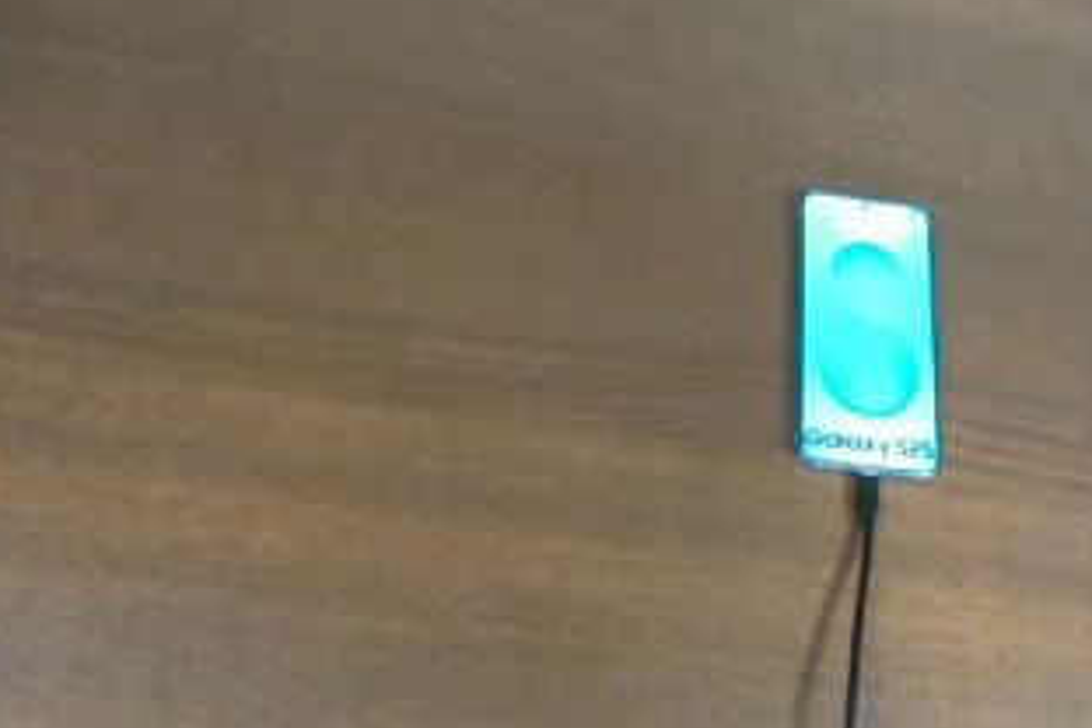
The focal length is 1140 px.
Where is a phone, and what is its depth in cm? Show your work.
Position in the image: (862, 239)
Endpoints: (803, 332), (936, 332)
Span in the image = 936 - 803 = 133 px
Real span ≈ 6.9 cm
Depth = focal length * real span / span in the image = 1140 * 6.9 / 133 = 59.1 cm
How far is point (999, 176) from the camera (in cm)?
61.4
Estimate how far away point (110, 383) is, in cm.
48.1
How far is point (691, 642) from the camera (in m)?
0.49
